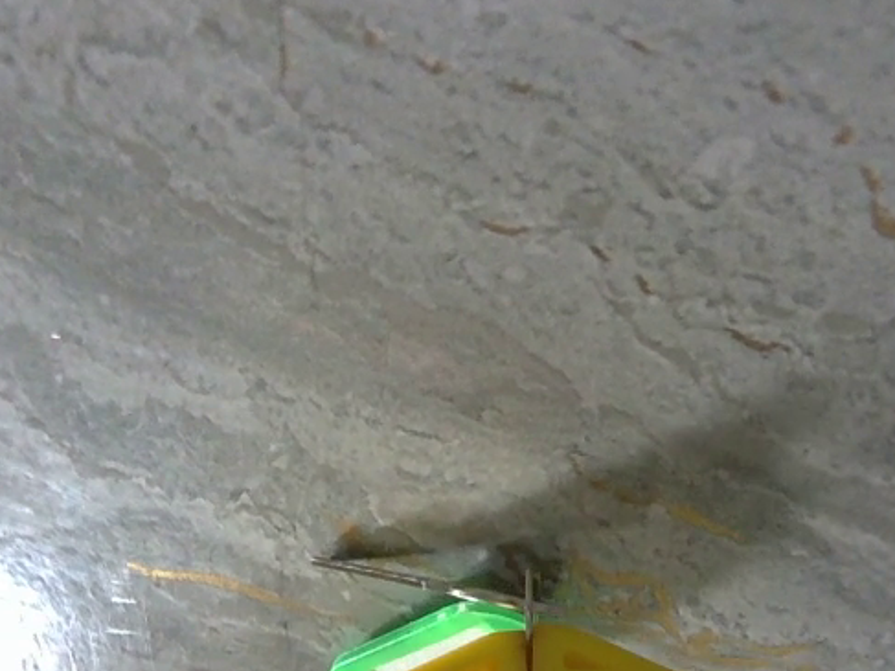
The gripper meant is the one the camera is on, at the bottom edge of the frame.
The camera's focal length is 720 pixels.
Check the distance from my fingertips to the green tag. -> around 1.3 inches
